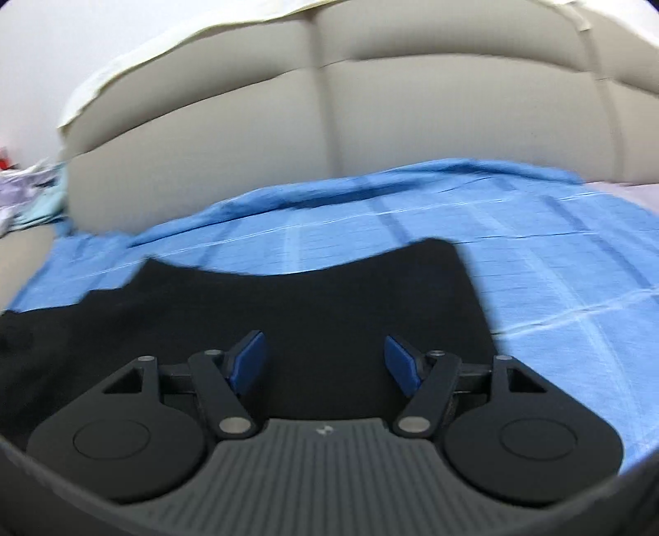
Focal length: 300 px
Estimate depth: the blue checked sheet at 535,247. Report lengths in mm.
230 mm

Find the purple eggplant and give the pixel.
no purple eggplant visible

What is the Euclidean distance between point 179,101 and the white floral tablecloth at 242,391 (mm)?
not found

